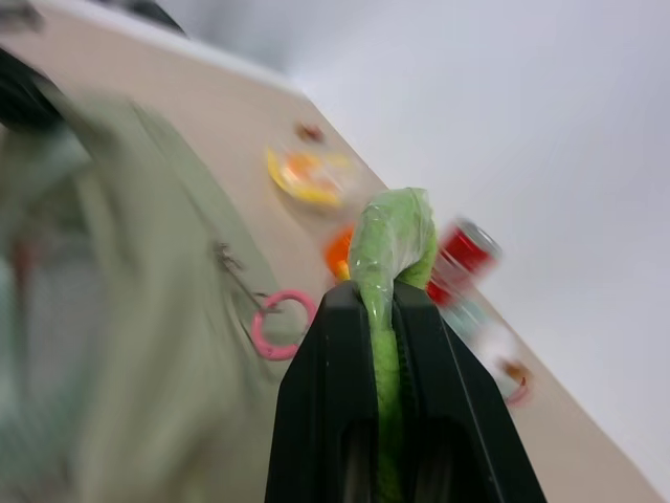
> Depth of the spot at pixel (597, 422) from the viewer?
Maybe 54.2 cm.
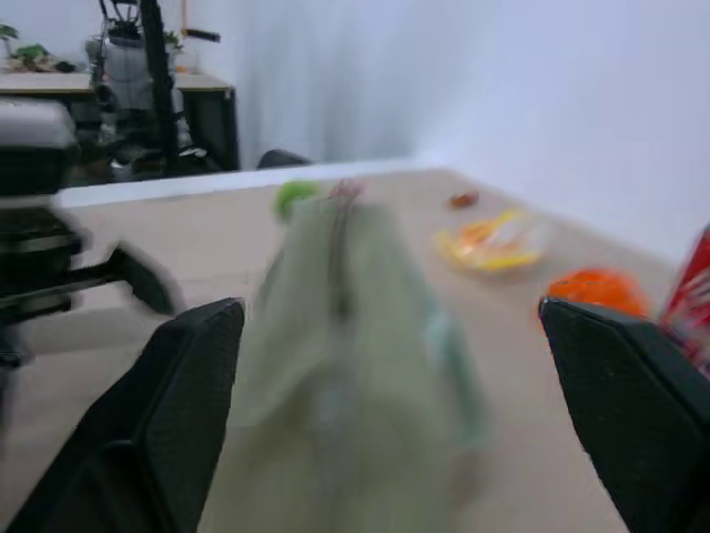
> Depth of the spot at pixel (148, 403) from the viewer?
Maybe 6.0 cm.
